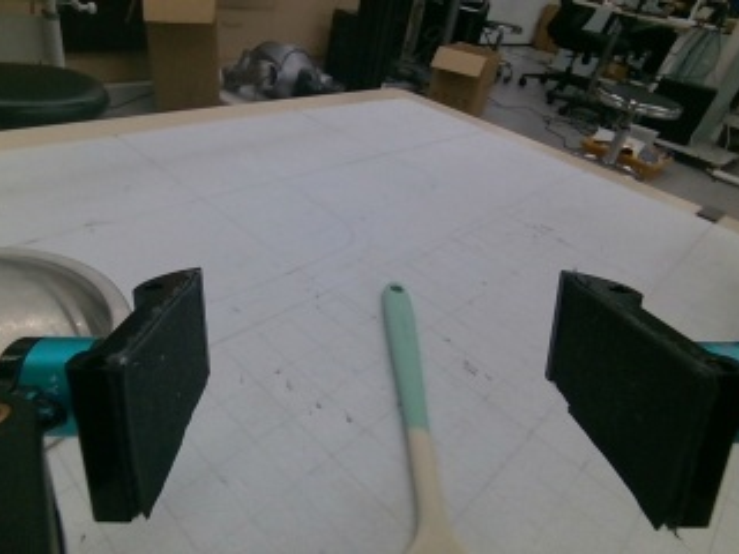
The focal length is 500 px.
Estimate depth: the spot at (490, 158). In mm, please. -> ~533 mm
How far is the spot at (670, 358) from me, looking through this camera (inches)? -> ~2.9 in
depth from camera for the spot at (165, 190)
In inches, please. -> ~13.6 in
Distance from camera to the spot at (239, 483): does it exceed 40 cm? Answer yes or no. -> No
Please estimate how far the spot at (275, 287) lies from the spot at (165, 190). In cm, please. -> ~13.2 cm
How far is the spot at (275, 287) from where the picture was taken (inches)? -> ~11.0 in
